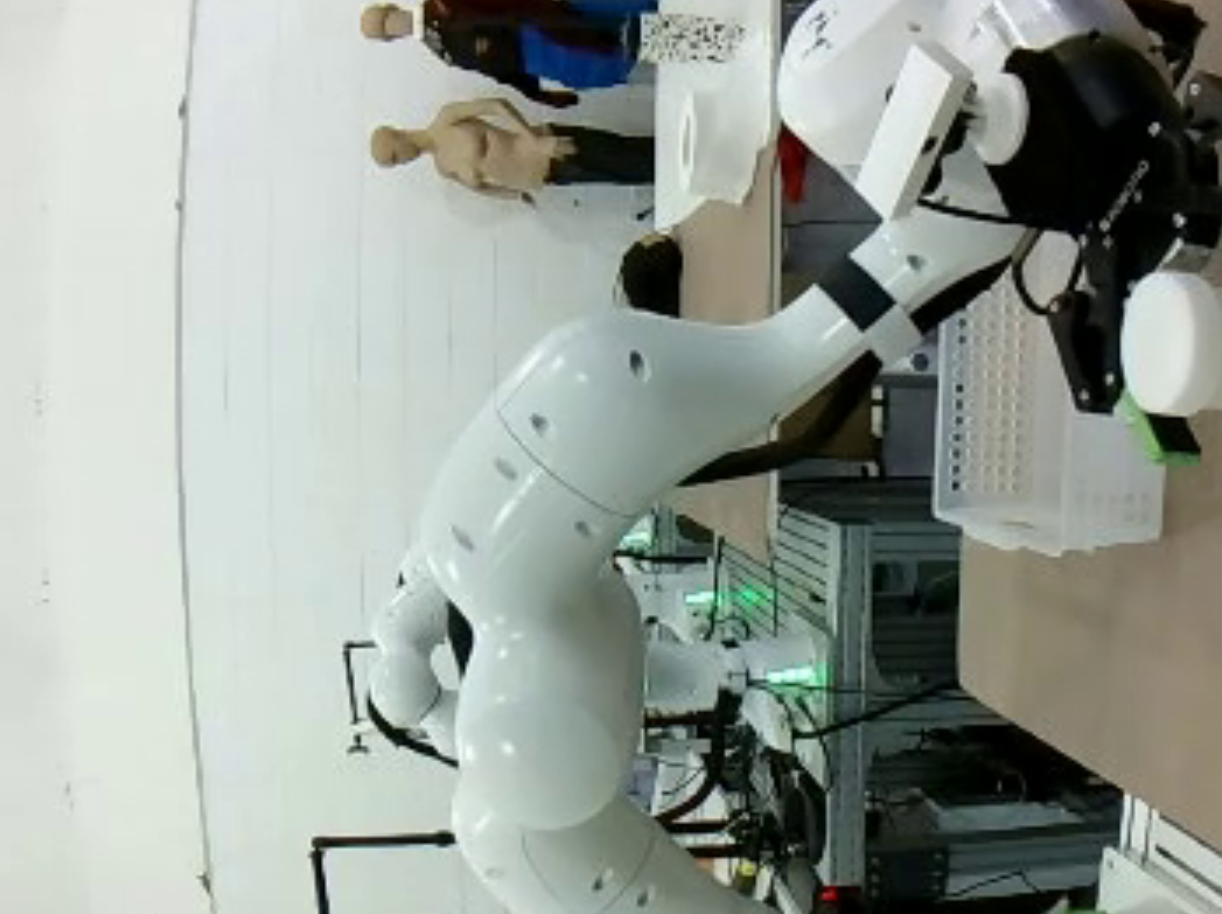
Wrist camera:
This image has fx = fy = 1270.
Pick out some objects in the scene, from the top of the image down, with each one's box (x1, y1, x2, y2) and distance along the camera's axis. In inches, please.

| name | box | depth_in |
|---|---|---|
| mannequin | [371, 98, 655, 203] | 173.0 |
| white plastic basket | [935, 280, 1166, 553] | 35.7 |

